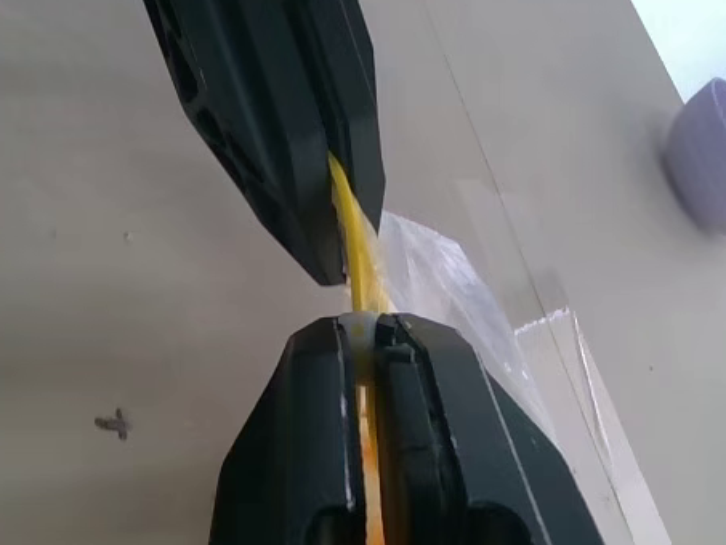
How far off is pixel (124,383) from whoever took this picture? 0.157 m
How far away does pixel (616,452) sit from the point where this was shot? 0.312 m
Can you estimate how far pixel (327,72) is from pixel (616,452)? 0.266 m
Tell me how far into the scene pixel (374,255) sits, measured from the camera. 0.112 m
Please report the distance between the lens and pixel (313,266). 0.131 m
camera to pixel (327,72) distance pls 0.113 m
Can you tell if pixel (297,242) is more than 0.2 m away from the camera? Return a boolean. false
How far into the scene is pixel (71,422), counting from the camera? 0.144 m
